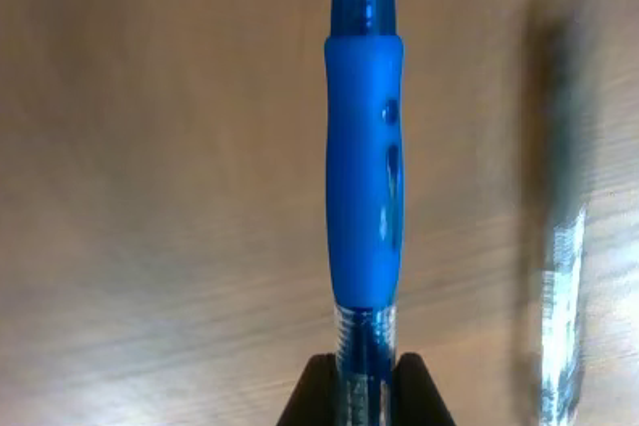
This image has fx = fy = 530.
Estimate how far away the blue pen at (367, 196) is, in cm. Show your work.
Real size ~ 1.1 cm
Edge pixels: (326, 196), (402, 196)
Size in pixels = 402 - 326 = 76 px
Depth = focal length * real size / size in pixels = 530 * 1.1 / 76 = 7.7 cm
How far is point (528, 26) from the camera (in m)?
0.14
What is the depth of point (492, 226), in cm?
15.9
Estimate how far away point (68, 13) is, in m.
0.13
